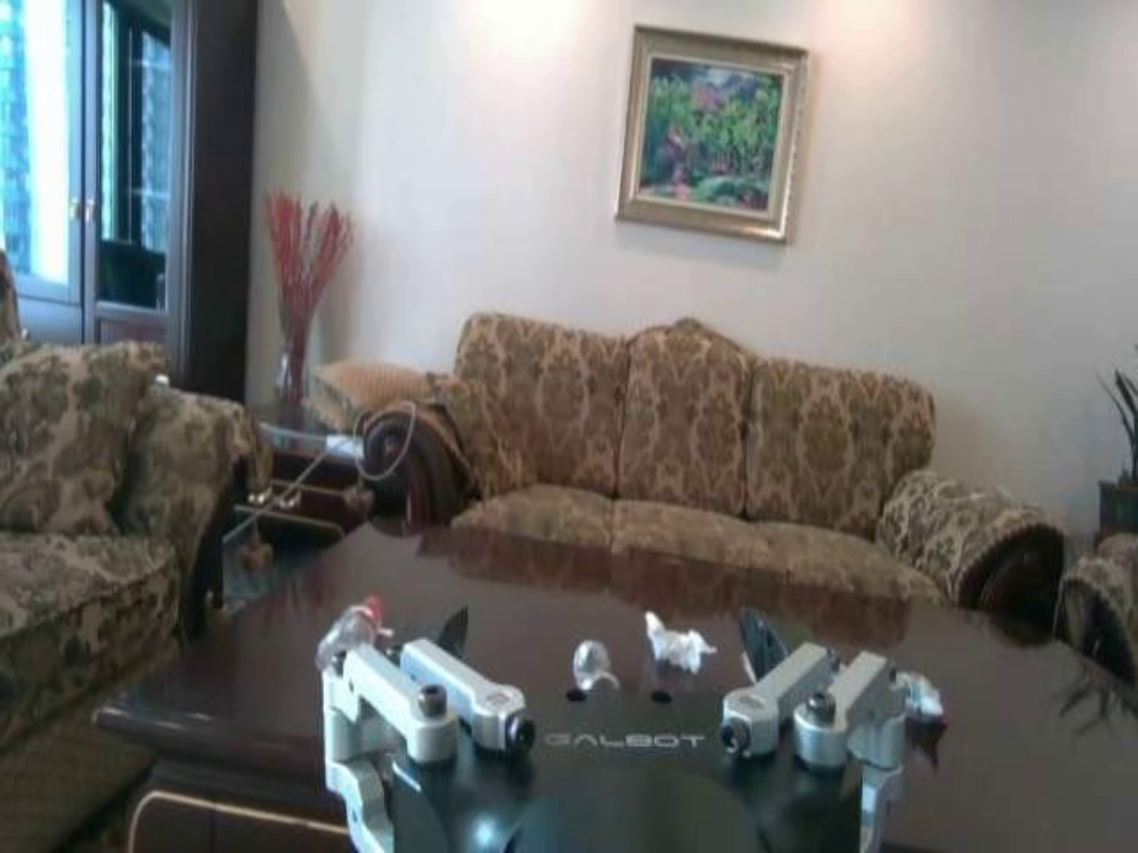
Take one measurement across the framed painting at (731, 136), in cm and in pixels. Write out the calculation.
True size: about 78.0 cm
Edge pixels: (627, 124), (797, 144)
Apparent size = sqrt((797 - 627)^2 + (144 - 124)^2) = 171 px
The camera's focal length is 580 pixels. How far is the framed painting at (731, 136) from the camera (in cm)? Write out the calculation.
Depth = focal length * true size / apparent size = 580 * 78.0 / 171 = 264.6 cm
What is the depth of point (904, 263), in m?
2.67
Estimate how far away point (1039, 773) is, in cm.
83.5
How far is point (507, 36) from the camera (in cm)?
273.3
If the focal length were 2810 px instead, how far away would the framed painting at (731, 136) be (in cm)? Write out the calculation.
Depth = focal length * true size / apparent size = 2810 * 78.0 / 171 = 1281.8 cm
